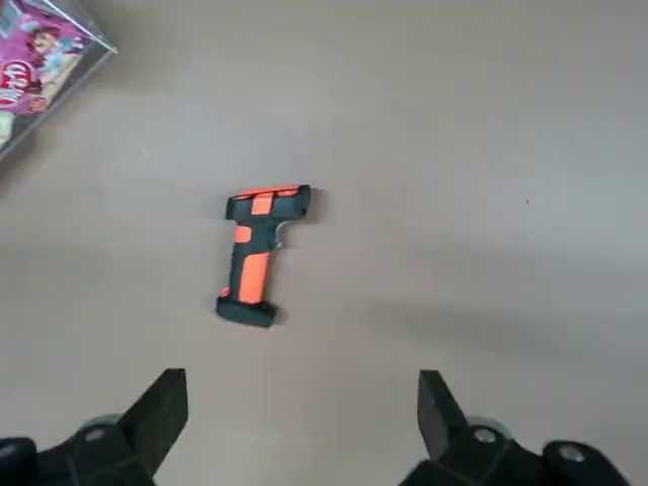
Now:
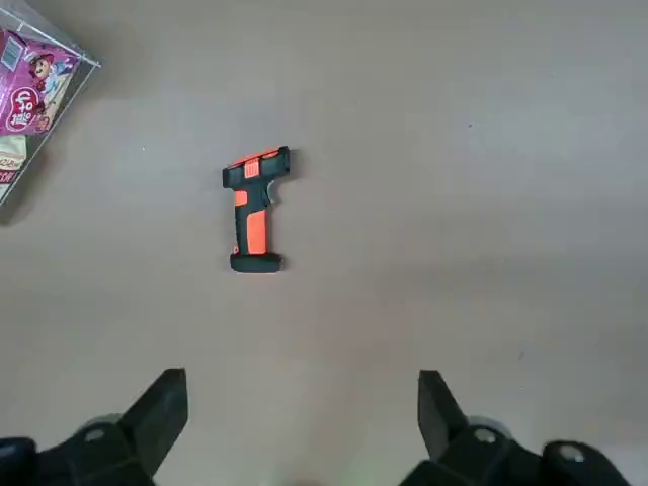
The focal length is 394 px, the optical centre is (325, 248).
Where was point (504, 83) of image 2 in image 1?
[578, 160]
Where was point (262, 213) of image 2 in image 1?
[265, 256]
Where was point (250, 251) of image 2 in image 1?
[241, 298]
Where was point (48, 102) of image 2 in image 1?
[46, 82]
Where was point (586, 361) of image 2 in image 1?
out of view
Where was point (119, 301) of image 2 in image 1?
[82, 320]
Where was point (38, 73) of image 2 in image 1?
[38, 47]
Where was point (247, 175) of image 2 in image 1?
[255, 211]
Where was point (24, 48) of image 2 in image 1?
[23, 15]
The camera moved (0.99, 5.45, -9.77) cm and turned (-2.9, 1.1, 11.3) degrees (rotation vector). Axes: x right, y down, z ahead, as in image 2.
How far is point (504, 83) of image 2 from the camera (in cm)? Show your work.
Same point in image 1: (578, 160)
Lens distortion: small
Without the rotation = (578, 160) rotated by (2.9, -1.1, -11.3) degrees = (547, 92)
Disparity in x = 547 − 504 = 43 px
Pixels from centre = 547 − 325 = 222 px
Depth = (focal length × move right − pixels from centre × move ahead) / disparity = (394 × 0.99 − 222 × (-9.77)) / 43 = (390.06 − (-2168.94)) / 43 = 2559 / 43 = 59.5 cm
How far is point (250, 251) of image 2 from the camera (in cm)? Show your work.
Same point in image 1: (241, 298)
Lens distortion: small
Without the rotation = (241, 298) rotated by (2.9, -1.1, -11.3) degrees = (243, 294)
Disparity in y = 294 − 251 = 43 px
Pixels from centre = 294 − 248 = 46 px
Depth = (focal length × move down − pixels from centre × move ahead) / disparity = (394 × 5.45 − 46 × (-9.77)) / 43 = (2147.3 − (-449.42)) / 43 = 2596.72 / 43 = 60.4 cm
